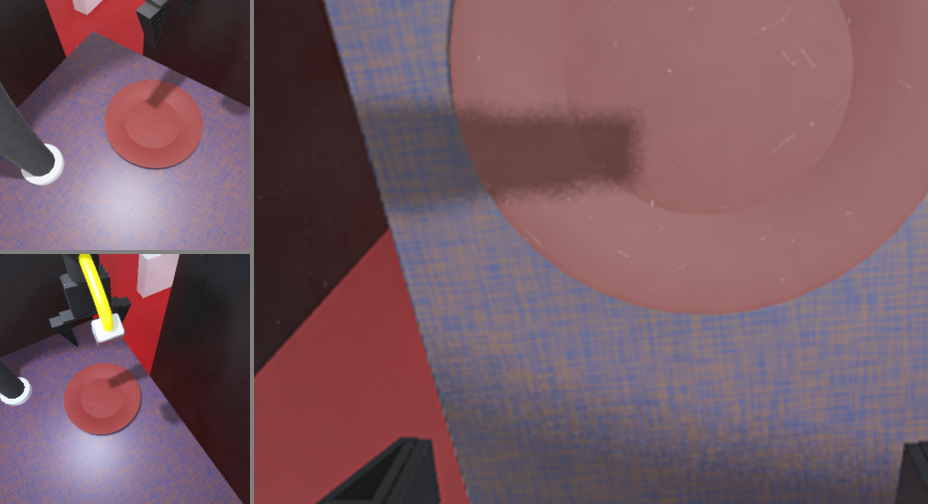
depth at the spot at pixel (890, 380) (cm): 40.3
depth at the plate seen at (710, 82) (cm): 34.4
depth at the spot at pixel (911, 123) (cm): 33.4
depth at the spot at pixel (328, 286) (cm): 103.4
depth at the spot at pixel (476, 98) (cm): 34.6
